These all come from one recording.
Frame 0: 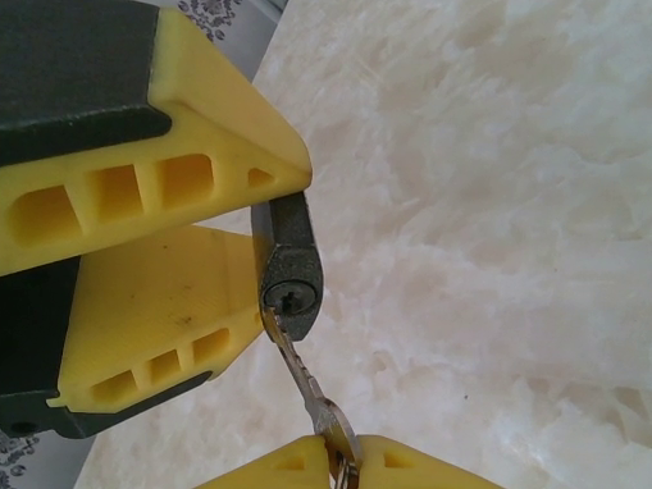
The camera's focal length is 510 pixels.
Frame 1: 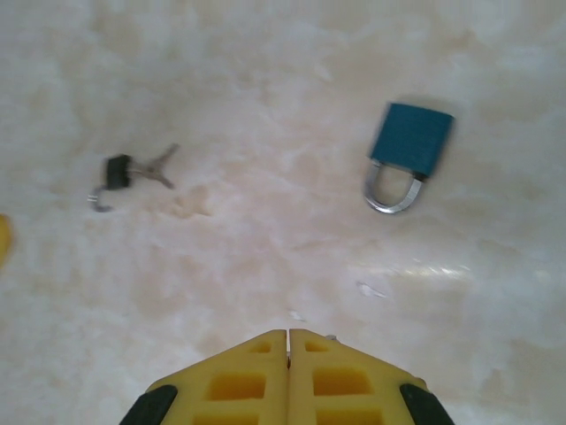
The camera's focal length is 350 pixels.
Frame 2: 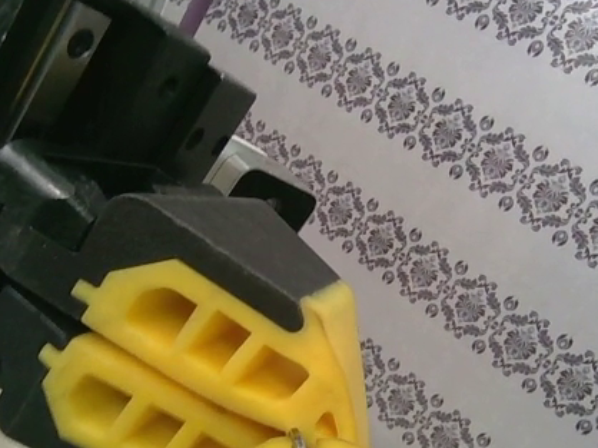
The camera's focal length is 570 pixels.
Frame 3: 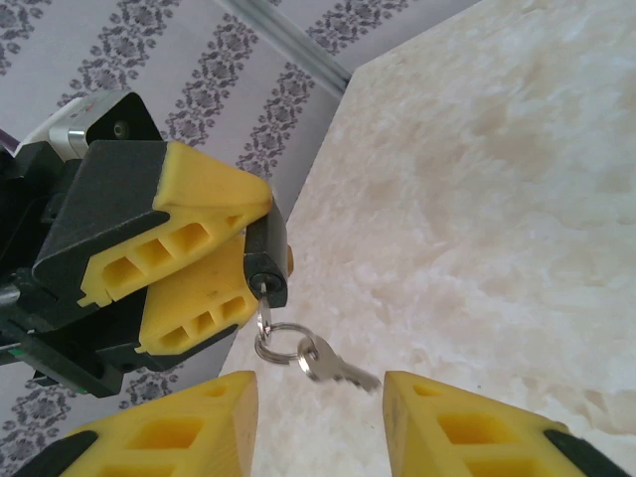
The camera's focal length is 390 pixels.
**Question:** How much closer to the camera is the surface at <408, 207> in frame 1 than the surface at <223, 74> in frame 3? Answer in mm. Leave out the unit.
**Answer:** 478

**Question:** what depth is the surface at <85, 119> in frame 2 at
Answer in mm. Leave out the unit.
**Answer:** 115

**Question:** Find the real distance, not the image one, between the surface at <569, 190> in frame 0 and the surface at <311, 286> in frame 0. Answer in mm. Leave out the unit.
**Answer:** 194

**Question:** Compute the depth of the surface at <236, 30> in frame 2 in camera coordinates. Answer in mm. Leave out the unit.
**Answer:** 730

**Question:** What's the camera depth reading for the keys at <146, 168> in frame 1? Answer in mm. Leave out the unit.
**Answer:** 325

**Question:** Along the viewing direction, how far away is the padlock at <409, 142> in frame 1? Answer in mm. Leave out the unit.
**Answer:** 193

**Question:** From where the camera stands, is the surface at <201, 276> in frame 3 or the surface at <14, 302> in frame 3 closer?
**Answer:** surface at <14, 302> in frame 3

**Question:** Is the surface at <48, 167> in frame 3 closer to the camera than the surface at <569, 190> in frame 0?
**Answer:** yes

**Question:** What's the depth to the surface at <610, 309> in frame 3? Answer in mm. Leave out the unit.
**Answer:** 235

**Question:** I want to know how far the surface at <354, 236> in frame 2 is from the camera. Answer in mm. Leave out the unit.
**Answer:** 646

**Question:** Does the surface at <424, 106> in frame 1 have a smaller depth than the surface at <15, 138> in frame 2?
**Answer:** no

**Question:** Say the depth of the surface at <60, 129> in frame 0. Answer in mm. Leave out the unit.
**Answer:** 71

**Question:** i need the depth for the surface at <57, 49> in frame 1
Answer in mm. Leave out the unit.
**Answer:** 446

